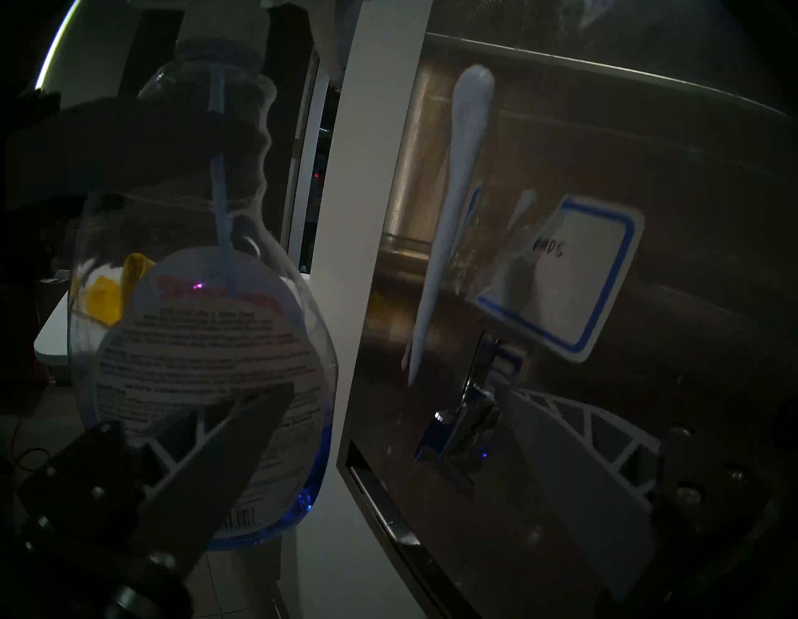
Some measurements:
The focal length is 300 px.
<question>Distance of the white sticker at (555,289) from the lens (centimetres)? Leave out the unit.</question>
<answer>11.7</answer>
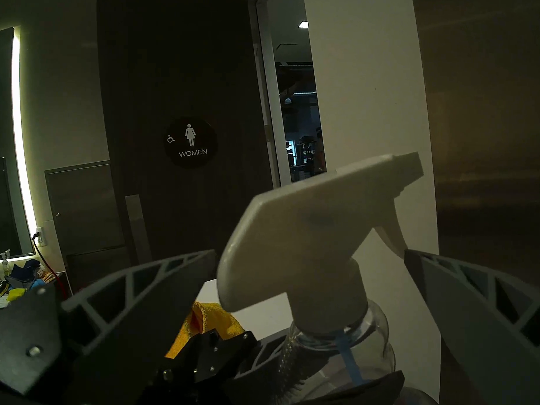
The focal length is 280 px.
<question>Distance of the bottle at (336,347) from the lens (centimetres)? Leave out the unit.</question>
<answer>10.5</answer>
